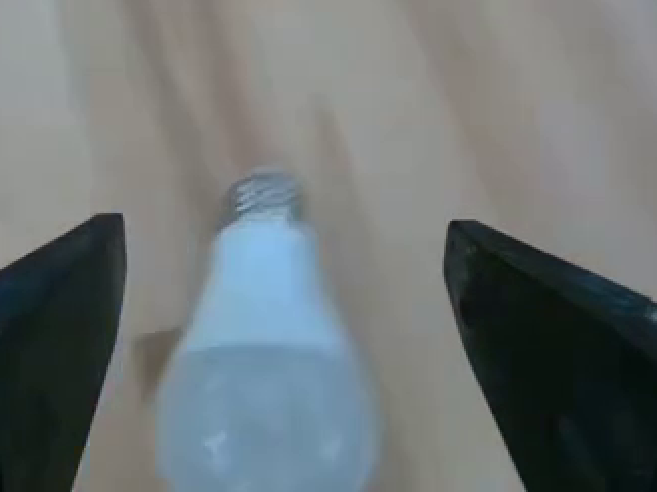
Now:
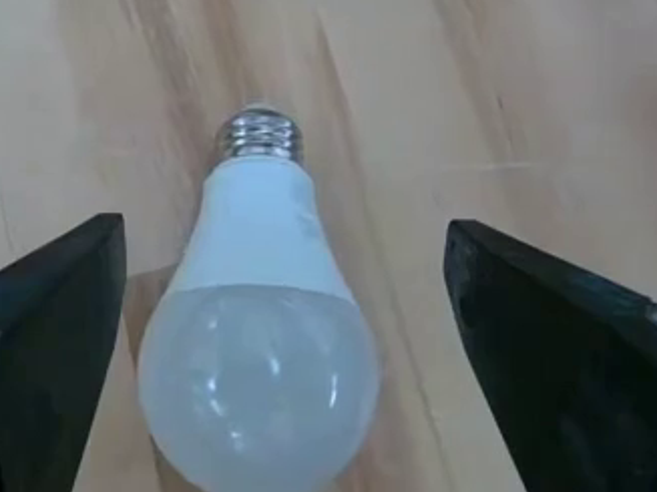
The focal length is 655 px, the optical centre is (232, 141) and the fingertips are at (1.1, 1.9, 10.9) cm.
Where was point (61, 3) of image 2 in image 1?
[80, 82]
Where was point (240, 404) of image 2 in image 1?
[245, 459]
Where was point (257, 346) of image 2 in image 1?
[261, 404]
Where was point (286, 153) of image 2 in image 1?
[289, 214]
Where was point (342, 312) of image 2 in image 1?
[344, 366]
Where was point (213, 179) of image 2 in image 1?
[219, 243]
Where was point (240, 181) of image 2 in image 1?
[244, 243]
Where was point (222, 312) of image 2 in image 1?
[229, 371]
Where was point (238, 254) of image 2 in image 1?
[243, 313]
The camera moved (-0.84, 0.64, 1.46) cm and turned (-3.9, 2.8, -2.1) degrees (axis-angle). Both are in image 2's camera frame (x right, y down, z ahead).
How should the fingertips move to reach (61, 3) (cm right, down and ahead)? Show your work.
Match in image 1: (80, 82)
Lens distortion: small
Without the rotation = (80, 82) rotated by (3.9, -2.8, 2.1) degrees = (47, 29)
Disparity in y = 29 − 3 = 26 px
Pixels from centre = 29 − 141 = -112 px
Depth = (focal length × move down − pixels from centre × move ahead) ÷ disparity = (655 × 0.64 − (-112) × 1.46) ÷ 26 = (419.2 − (-163.52)) ÷ 26 = 582.72 ÷ 26 = 22.4 cm
Right of the camera = (x − centre x) × depth ÷ focal length = (61 − 232) × 22.4 ÷ 655 = -5.8 cm
Down from the camera = (y − centre y) × depth ÷ focal length = (3 − 141) × 22.4 ÷ 655 = -4.7 cm
From the fingertips = (right, down, depth) − fingertips = (-5.8, -4.7, 22.4) − (1.1, 1.9, 10.9) = (-6.9, -6.6, 11.5) cm
Between the fingers? no
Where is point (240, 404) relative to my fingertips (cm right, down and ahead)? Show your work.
Match in image 1: (245, 459)
Lens distortion: small
Without the rotation = (245, 459) rotated by (3.9, -2.8, 2.1) degrees = (203, 405)
Disparity in x = 203 − 240 = -37 px
Pixels from centre = 203 − 232 = -29 px
Depth = (focal length × move right − pixels from centre × move ahead) ÷ disparity = (655 × (-0.84) − (-29) × 1.46) ÷ (-37) = (-550.2 − (-42.34)) ÷ (-37) = -507.86 ÷ (-37) = 13.7 cm
Right of the camera = (x − centre x) × depth ÷ focal length = (240 − 232) × 13.7 ÷ 655 = 0.2 cm
Down from the camera = (y − centre y) × depth ÷ focal length = (404 − 141) × 13.7 ÷ 655 = 5.5 cm
From the fingertips = (right, down, depth) − fingertips = (0.2, 5.5, 13.7) − (1.1, 1.9, 10.9) = (-0.9, 3.6, 2.8) cm
Between the fingers? no
